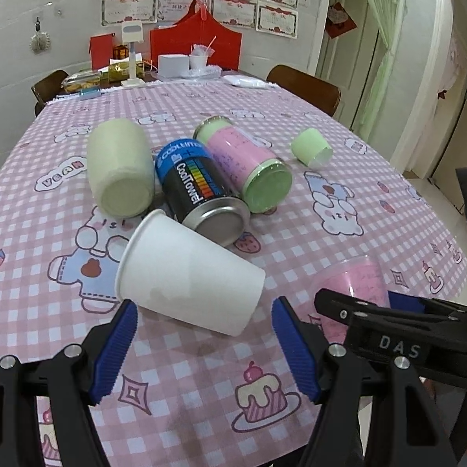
**Question:** How wide do my fingers need to spread to hold the white paper cup at (173, 272) (centimetres)?
**Answer:** about 5.7 cm

**Question:** Which is farther from the spot the photo was taken from, the green cup at (309, 146) or the green lid at (265, 188)?
**Answer:** the green cup

**Question:** The white paper cup at (173, 272) — how long is it (centimetres)?
**Answer:** about 8.7 cm

